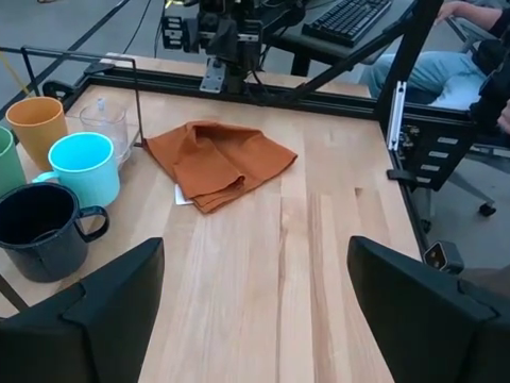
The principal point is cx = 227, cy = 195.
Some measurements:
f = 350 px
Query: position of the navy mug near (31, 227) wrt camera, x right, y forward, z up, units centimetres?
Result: -25.8, 45.1, -4.3
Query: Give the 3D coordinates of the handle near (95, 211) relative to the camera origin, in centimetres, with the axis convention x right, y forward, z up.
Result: -16.6, 43.5, -2.1
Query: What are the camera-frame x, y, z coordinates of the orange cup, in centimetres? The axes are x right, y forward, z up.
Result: -30.0, 54.0, 12.2
